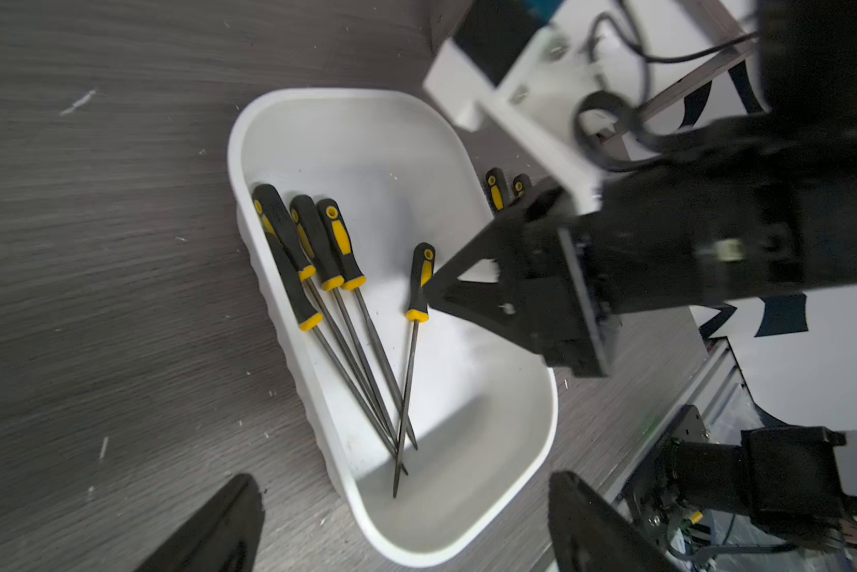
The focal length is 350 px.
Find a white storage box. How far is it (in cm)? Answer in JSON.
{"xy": [352, 146], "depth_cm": 25.4}
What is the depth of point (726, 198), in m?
0.111
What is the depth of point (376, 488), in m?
0.221
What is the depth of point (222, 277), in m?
0.209
